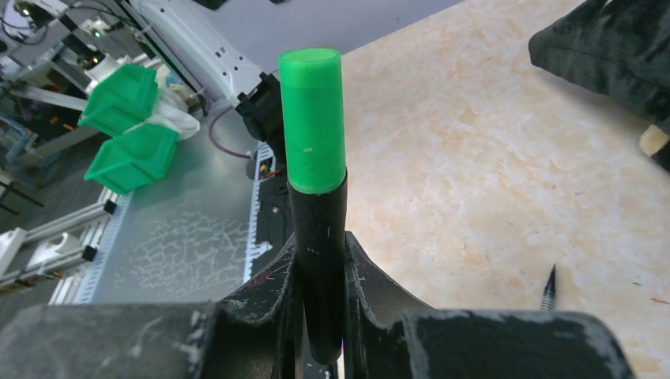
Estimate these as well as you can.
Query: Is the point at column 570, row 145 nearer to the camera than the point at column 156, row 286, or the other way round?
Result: point at column 570, row 145
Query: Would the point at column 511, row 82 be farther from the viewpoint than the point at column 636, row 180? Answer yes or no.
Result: Yes
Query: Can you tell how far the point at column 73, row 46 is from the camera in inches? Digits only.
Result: 48.4
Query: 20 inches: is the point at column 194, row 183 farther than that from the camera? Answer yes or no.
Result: Yes
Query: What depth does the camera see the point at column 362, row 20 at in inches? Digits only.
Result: 30.2
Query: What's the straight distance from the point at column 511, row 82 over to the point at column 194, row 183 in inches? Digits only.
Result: 23.9
